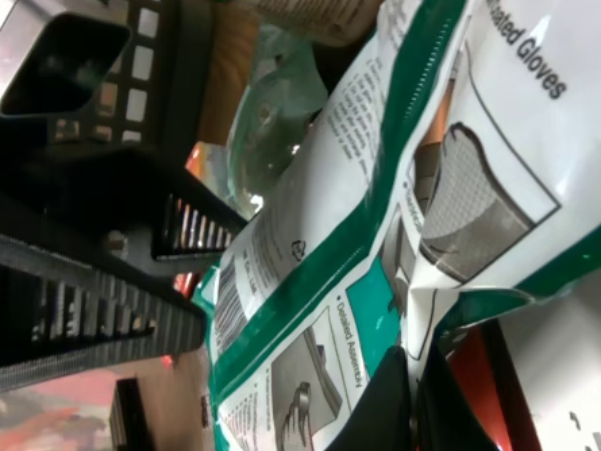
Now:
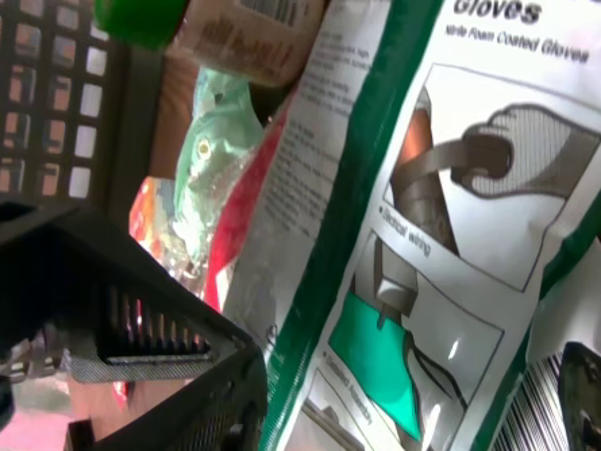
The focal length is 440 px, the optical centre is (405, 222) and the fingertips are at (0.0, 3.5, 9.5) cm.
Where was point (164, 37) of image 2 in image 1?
out of view
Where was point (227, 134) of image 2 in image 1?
[289, 98]
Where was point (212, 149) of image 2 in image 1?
[273, 113]
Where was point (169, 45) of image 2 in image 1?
out of view
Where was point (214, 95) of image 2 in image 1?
[274, 55]
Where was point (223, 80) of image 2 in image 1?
[285, 39]
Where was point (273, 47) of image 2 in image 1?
[342, 1]
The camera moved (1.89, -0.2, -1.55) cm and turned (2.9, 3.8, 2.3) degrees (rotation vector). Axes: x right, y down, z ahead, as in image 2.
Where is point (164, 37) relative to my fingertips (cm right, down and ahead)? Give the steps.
Same point in image 1: out of view, so can't triangulate
Depth by eye ≈ 17.8 cm
Right of the camera ≈ -9.9 cm
Down from the camera ≈ -7.6 cm
Offset = (right, down, depth) − fingertips = (-9.9, -7.6, 17.8) − (0.0, 3.5, 9.5) = (-9.9, -11.1, 8.3) cm
Would closing now pinch that exact spot? no
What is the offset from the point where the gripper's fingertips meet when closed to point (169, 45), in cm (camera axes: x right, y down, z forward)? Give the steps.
Same point in image 1: out of view, so can't triangulate
Depth by eye ≈ 18.4 cm
Right of the camera ≈ -10.0 cm
Down from the camera ≈ -7.5 cm
Offset = (right, down, depth) − fingertips = (-10.0, -7.5, 18.4) − (0.0, 3.5, 9.5) = (-10.0, -11.0, 8.9) cm
Would closing now pinch that exact spot? no
